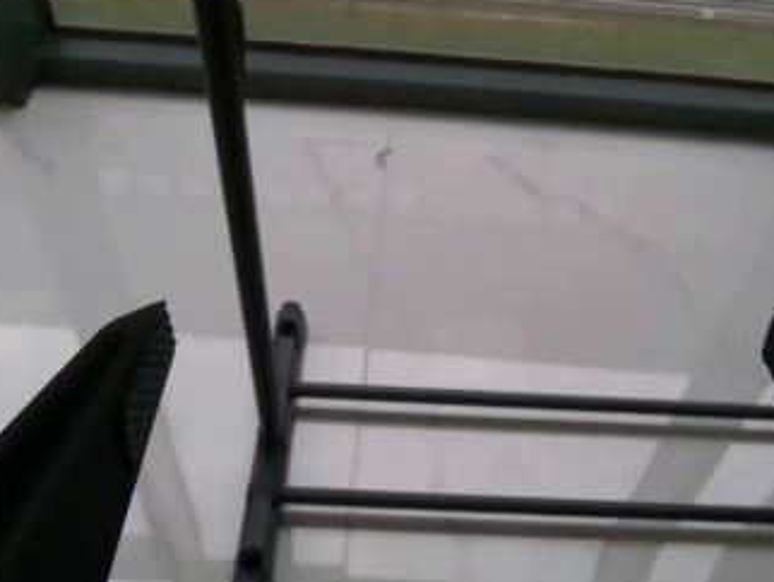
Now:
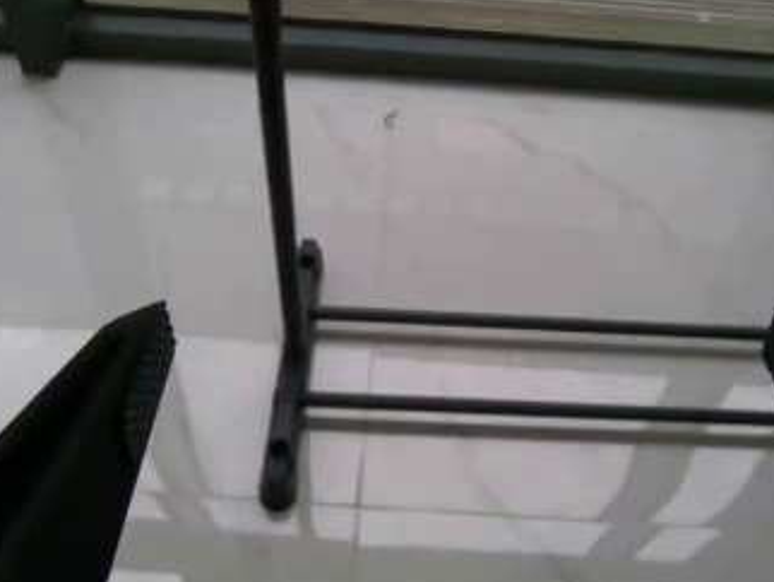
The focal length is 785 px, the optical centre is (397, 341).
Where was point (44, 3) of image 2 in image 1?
[10, 25]
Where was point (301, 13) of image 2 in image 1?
[288, 37]
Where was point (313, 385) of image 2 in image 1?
[291, 480]
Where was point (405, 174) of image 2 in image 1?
[398, 220]
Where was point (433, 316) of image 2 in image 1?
[427, 393]
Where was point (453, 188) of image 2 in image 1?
[450, 237]
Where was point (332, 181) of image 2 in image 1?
[319, 228]
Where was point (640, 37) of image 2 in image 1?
[653, 65]
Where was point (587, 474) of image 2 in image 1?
out of view
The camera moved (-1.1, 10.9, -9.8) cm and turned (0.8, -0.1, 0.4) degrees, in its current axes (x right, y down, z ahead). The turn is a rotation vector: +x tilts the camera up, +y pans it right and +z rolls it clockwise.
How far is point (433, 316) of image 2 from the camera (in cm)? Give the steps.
Match in image 1: (427, 393)
Lens distortion: small
Corrected for the turn = (427, 393) rotated by (-0.8, 0.1, -0.4) degrees = (429, 404)
Shift in y = 404 - 316 = 88 px
Pixels from centre = 404 - 341 = 63 px
Depth = (focal length * move down - pixels from centre * move ahead) / shift = (785 * 10.9 - 63 * (-9.8)) / 88 = (8556.5 - (-617.4)) / 88 = 9173.9 / 88 = 104.2 cm
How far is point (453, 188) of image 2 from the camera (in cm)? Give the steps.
Match in image 1: (450, 237)
Lens distortion: small
Corrected for the turn = (450, 237) rotated by (-0.8, 0.1, -0.4) degrees = (451, 248)
Shift in y = 248 - 188 = 60 px
Pixels from centre = 248 - 341 = -93 px
Depth = (focal length * move down - pixels from centre * move ahead) / shift = (785 * 10.9 - (-93) * (-9.8)) / 60 = (8556.5 - 911.4) / 60 = 7645.1 / 60 = 127.4 cm
